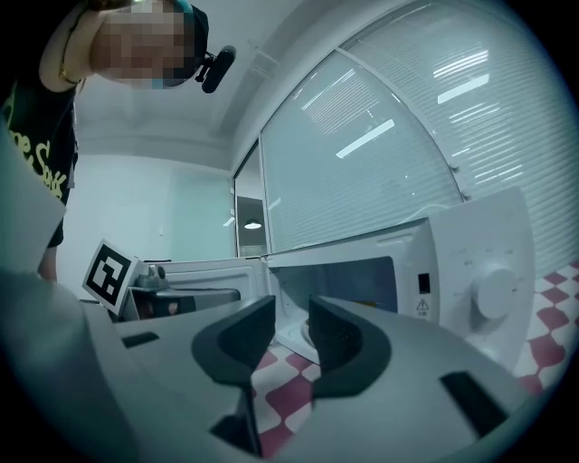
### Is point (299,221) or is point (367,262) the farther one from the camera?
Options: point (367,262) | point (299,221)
point (299,221)

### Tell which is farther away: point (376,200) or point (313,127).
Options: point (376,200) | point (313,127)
point (313,127)

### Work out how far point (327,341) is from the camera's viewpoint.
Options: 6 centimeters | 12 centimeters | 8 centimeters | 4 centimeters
8 centimeters

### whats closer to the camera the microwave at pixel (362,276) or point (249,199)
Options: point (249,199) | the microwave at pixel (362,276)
the microwave at pixel (362,276)

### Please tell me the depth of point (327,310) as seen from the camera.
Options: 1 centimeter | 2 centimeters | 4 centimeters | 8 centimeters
8 centimeters

